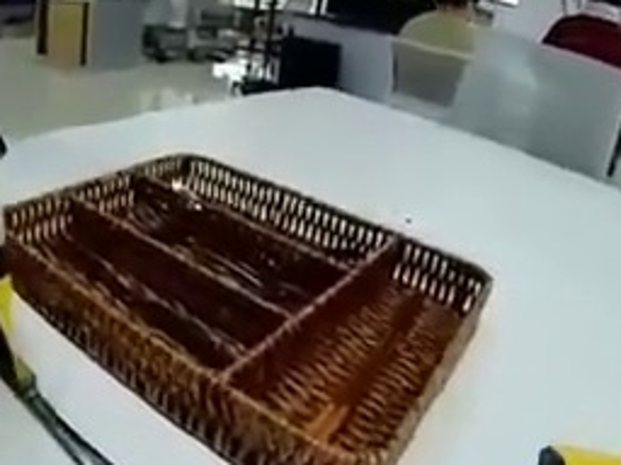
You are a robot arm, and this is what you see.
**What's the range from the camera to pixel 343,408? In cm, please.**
Roughly 31.3 cm

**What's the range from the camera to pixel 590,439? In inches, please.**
Roughly 12.7 in

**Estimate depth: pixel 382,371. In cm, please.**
Roughly 35.1 cm

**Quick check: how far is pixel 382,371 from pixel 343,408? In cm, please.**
Roughly 5.0 cm

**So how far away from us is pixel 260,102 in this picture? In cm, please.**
Roughly 104.0 cm

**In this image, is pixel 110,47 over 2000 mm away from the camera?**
Yes

